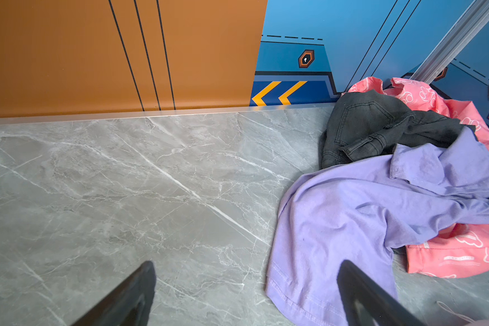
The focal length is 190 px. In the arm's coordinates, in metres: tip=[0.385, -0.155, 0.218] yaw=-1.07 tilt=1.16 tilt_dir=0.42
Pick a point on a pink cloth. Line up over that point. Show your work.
Pink cloth: pixel (467, 249)
Where the gripper would land: (222, 309)
Gap right in the image: about 0.371 m
Gap up in the image: about 0.065 m
Image right, in the arm's axes = (cos(yaw), sin(yaw)) = (cos(-1.07), sin(-1.07)) = (0.480, -0.877)
Image up, in the arm's axes = (-sin(yaw), cos(yaw)) = (0.877, 0.480)
Move = gap right * image right + gap up * image up = 0.371 * (0.480, -0.877) + 0.065 * (0.877, 0.480) = (0.235, -0.294) m
Goal = tip + move = (0.385, -0.155) + (0.235, -0.294) = (0.620, -0.449) m
Length of the move = sqrt(0.235^2 + (-0.294)^2) = 0.376 m
Lined up before the move (within 0.02 m)? 0.376 >= 0.02, so no
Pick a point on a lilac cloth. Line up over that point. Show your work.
Lilac cloth: pixel (369, 206)
Where the gripper would land: (222, 309)
Gap right in the image: about 0.239 m
Gap up in the image: about 0.130 m
Image right, in the arm's axes = (cos(yaw), sin(yaw)) = (cos(-1.07), sin(-1.07)) = (0.480, -0.877)
Image up, in the arm's axes = (-sin(yaw), cos(yaw)) = (0.877, 0.480)
Move = gap right * image right + gap up * image up = 0.239 * (0.480, -0.877) + 0.130 * (0.877, 0.480) = (0.229, -0.147) m
Goal = tip + move = (0.385, -0.155) + (0.229, -0.147) = (0.614, -0.302) m
Length of the move = sqrt(0.229^2 + (-0.147)^2) = 0.272 m
Lined up before the move (within 0.02 m)? 0.272 >= 0.02, so no
